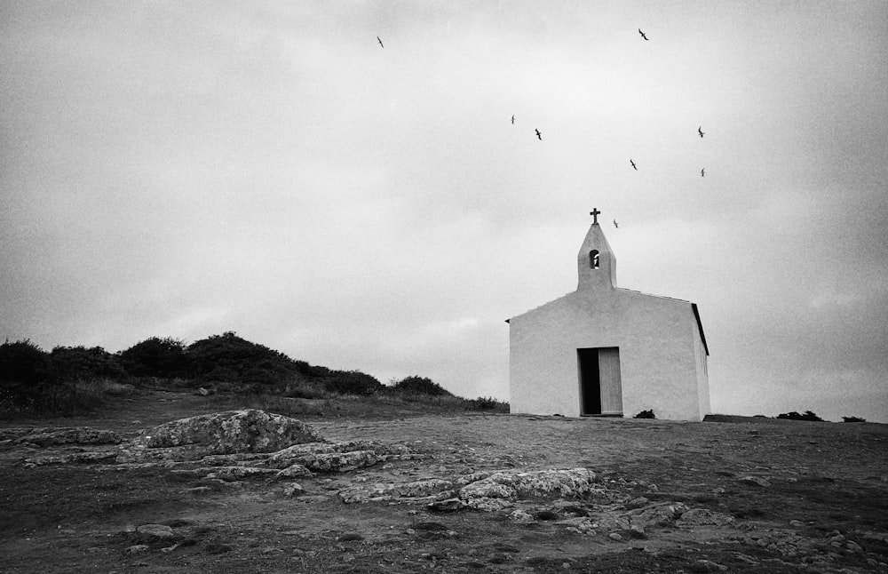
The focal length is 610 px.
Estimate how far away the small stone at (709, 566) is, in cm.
608.6
